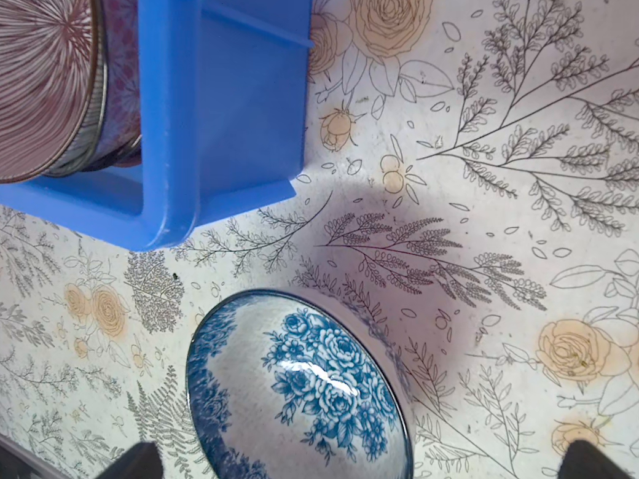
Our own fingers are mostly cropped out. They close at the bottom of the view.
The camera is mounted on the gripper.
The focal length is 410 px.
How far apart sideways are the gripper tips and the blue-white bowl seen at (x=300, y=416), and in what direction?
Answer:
With respect to the gripper tips, the lateral displacement of the blue-white bowl seen at (x=300, y=416) is 3.1 centimetres to the left.
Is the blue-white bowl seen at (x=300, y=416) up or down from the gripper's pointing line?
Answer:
In the tool frame, pointing straight at the blue-white bowl seen at (x=300, y=416) requires the gripper to move down.
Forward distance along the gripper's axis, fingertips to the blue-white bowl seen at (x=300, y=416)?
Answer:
The approach depth from the fingertips to the blue-white bowl seen at (x=300, y=416) is about 10.1 centimetres.
